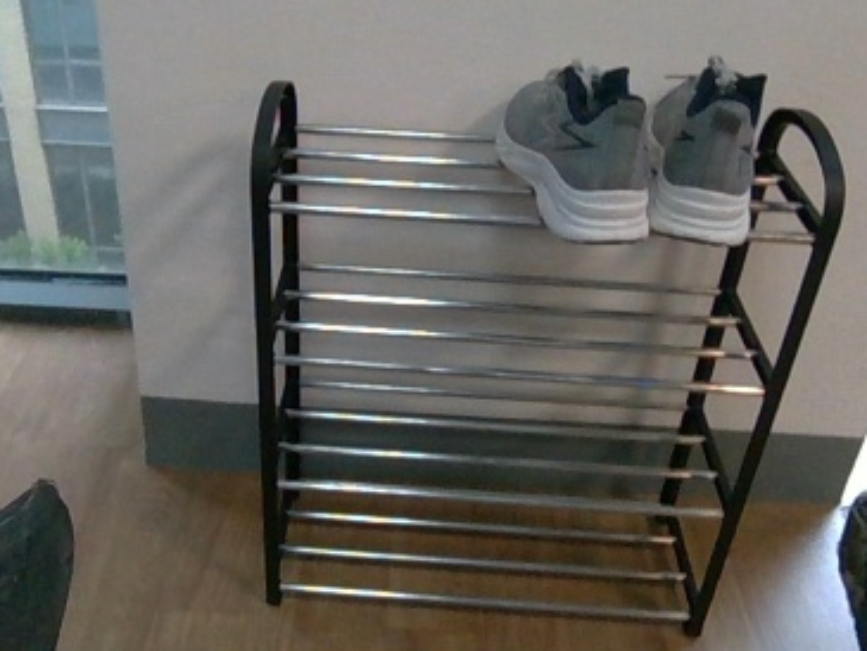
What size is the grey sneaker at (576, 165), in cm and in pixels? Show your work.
True size ≈ 14.0 cm
Edge pixels: (576, 62), (576, 238)
Size in the image = 238 - 62 = 176 px
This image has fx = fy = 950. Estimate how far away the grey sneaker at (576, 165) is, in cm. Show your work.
Distance from the camera = focal length * true size / size in the image = 950 * 14.0 / 176 = 75.6 cm
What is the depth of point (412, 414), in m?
1.141
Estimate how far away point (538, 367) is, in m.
1.093
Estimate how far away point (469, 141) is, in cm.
90.8
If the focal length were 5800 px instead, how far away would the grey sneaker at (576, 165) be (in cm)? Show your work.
Distance from the camera = focal length * true size / size in the image = 5800 * 14.0 / 176 = 461.4 cm
